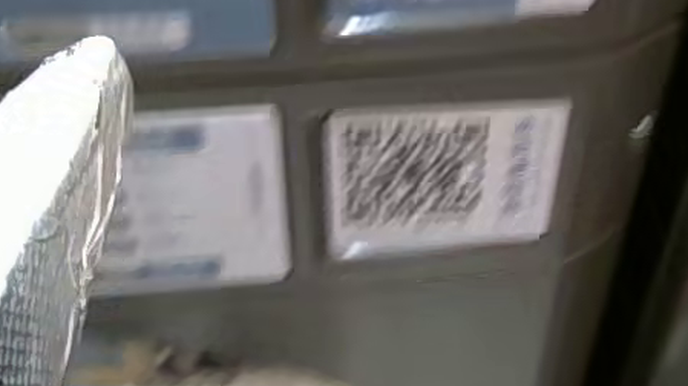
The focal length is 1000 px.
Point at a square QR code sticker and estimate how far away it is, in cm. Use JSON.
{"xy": [440, 170], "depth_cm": 43.2}
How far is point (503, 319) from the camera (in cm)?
51.8
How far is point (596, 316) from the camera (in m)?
0.562
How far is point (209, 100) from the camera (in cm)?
38.1
